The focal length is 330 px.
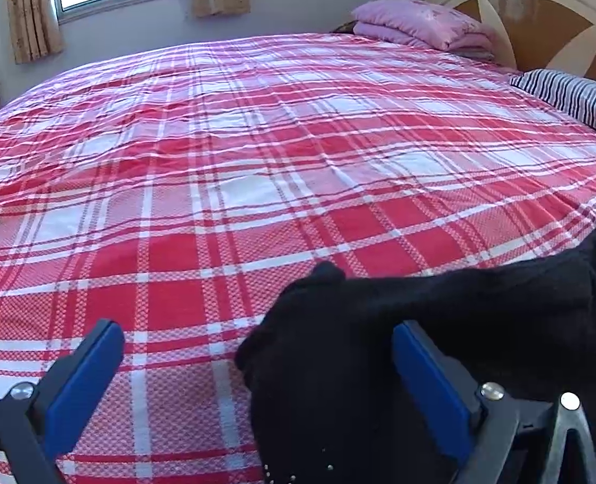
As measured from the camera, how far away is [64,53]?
1473mm

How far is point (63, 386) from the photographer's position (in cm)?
6.2

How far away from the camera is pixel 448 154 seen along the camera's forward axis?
0.314m

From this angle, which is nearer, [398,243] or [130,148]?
[398,243]

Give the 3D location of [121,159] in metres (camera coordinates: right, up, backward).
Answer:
(-0.179, 0.085, -0.290)

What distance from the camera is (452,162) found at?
0.981 ft

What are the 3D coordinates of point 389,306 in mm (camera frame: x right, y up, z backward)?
(34, -24, -116)

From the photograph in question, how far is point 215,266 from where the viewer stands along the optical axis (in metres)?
0.191

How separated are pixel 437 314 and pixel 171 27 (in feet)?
7.354

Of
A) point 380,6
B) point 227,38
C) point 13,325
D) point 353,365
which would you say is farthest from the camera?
point 227,38

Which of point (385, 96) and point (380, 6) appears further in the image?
point (380, 6)

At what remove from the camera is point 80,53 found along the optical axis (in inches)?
59.90

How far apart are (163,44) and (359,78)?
5.885 ft

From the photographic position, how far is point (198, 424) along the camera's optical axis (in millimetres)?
121

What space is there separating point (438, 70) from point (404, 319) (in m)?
0.796

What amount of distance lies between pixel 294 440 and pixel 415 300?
0.066 metres

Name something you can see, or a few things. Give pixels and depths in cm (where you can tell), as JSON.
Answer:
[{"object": "headboard", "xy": [556, 6]}, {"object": "folded pink quilt", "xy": [418, 24], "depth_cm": 95.3}, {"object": "black pants", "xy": [450, 344], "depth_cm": 11.4}]

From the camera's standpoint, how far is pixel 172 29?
1651 mm
